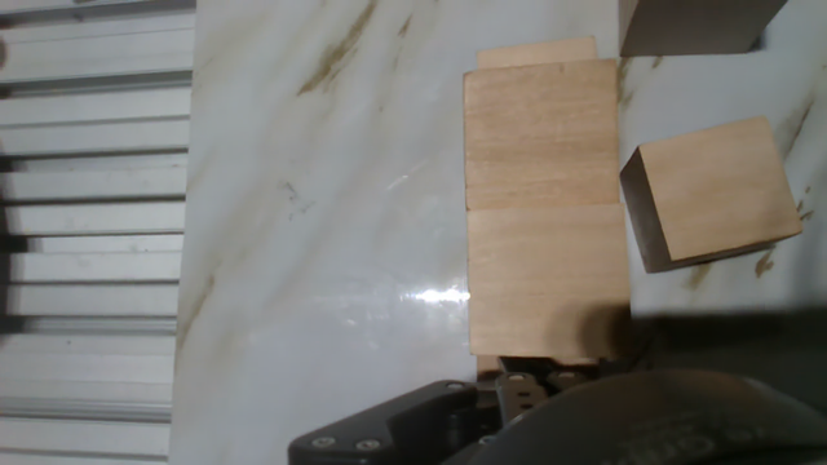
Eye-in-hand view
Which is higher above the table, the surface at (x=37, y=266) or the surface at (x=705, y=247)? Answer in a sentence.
It's the surface at (x=705, y=247).

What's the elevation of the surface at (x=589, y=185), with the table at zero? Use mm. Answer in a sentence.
It's 97 millimeters up.

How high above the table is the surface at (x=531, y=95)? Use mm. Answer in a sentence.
Its height is 99 millimeters.

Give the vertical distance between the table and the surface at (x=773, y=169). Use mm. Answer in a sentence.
It's 48 millimeters up.

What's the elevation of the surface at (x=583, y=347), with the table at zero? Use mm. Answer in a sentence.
Its height is 96 millimeters.

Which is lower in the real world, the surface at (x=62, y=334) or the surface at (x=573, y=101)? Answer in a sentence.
The surface at (x=62, y=334) is lower.

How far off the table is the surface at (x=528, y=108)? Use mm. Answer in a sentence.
It's 99 millimeters up.

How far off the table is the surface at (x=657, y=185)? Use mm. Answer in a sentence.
Its height is 49 millimeters.

